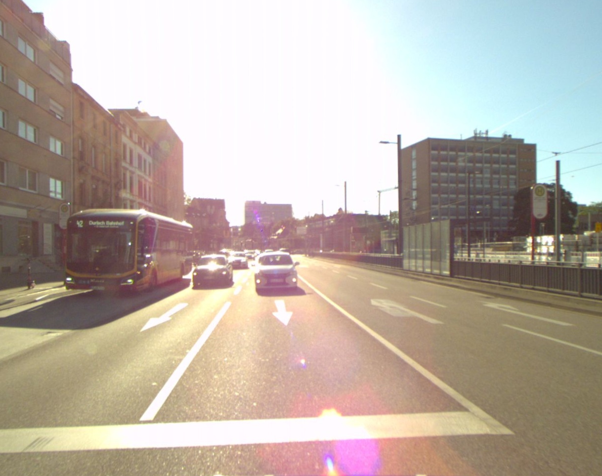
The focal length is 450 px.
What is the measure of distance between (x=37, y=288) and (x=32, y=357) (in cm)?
1279

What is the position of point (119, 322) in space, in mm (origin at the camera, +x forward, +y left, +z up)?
(10986, 4629, -2133)

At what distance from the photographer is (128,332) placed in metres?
9.46

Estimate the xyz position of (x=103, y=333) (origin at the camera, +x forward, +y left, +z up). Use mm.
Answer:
(9497, 4379, -2091)

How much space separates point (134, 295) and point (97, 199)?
93.1 feet

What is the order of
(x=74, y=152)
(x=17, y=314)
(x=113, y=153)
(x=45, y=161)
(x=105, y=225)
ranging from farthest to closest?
(x=113, y=153)
(x=74, y=152)
(x=45, y=161)
(x=105, y=225)
(x=17, y=314)

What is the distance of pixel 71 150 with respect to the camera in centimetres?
3553

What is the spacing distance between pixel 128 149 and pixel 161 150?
17027 millimetres

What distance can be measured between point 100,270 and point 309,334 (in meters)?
9.22

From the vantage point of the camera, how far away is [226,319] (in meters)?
10.8

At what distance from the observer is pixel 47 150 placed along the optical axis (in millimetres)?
31480

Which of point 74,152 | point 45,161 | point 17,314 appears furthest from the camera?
point 74,152

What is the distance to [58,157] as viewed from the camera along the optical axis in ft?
109

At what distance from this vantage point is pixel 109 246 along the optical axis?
1543cm

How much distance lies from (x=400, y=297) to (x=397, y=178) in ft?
46.2

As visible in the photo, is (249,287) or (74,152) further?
(74,152)

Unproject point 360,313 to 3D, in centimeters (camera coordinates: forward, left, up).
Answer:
(1257, -157, -211)

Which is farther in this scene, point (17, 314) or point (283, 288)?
point (283, 288)

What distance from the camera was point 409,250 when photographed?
2721 cm

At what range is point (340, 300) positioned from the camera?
15939 millimetres

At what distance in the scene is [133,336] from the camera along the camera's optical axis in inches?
359

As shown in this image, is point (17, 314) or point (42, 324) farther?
point (17, 314)

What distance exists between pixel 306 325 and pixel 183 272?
49.9 feet
